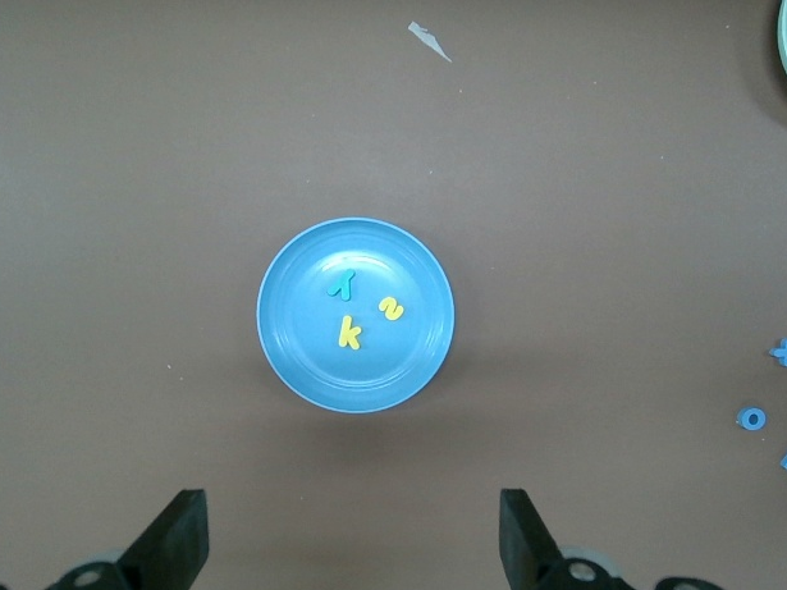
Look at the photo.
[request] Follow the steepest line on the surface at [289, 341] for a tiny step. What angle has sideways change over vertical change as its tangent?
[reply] 65°
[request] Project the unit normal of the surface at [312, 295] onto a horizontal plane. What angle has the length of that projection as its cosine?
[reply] 87°
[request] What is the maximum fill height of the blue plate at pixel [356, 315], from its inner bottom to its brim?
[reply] 1.8cm
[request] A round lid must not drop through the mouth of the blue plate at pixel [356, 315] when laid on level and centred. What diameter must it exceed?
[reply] 18.6cm
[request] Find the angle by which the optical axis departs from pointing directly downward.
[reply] 4°
